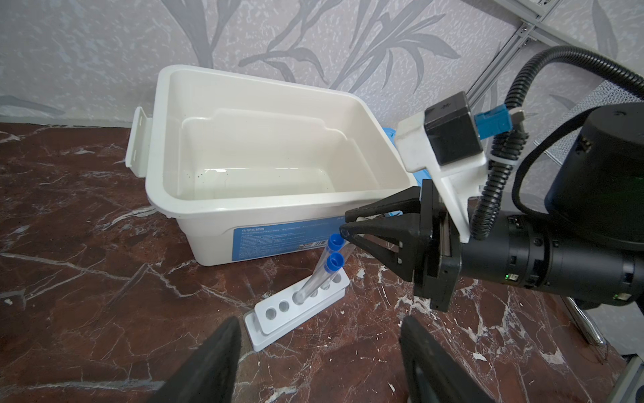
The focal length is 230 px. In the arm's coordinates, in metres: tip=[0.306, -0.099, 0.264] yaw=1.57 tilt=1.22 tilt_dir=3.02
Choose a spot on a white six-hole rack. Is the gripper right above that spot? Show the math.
White six-hole rack: at (301, 309)
Going straight down, the gripper lands at: (252, 389)
Gap right in the image ~ 0.043 m
Gap up in the image ~ 0.074 m
Image right, in the arm's axes = (cos(yaw), sin(yaw)) = (cos(1.57), sin(1.57)) = (0.001, 1.000)
Image up, in the arm's axes = (-sin(yaw), cos(yaw)) = (-1.000, 0.001)
Move = gap right * image right + gap up * image up = 0.043 * (0.001, 1.000) + 0.074 * (-1.000, 0.001) = (-0.074, 0.043) m
New position = tip + move = (0.306, -0.099) + (-0.074, 0.043) = (0.232, -0.056) m
Distance to move = sqrt((-0.074)**2 + 0.043**2) = 0.086 m
Lined up (within 0.02 m)? 0.086 >= 0.02, so no
